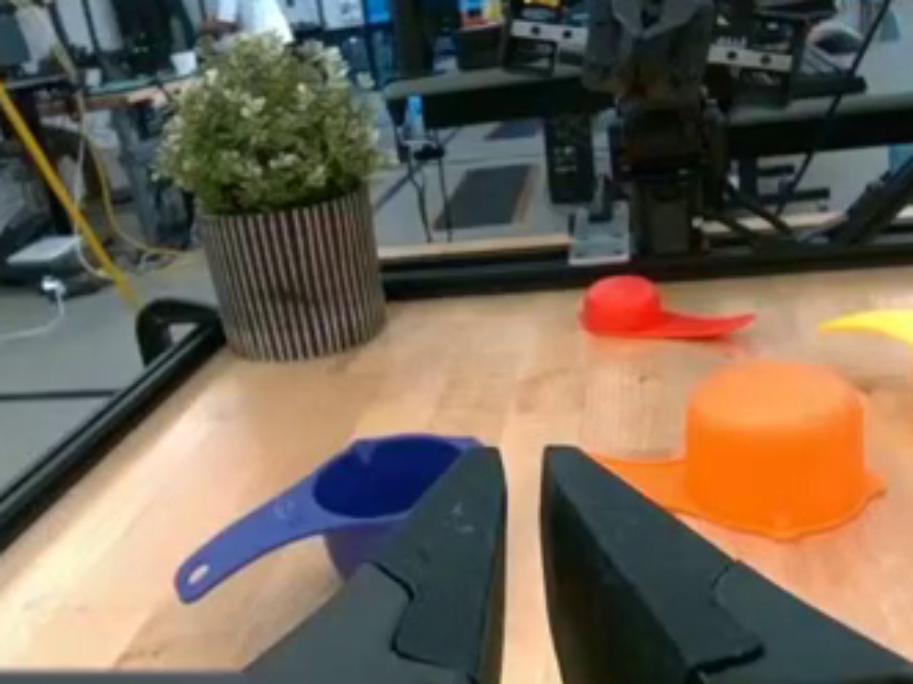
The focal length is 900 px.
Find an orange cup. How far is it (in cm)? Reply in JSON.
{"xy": [770, 478], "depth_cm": 39.2}
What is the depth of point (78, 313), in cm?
390.0
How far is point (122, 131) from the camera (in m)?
4.663
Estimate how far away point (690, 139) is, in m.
0.694
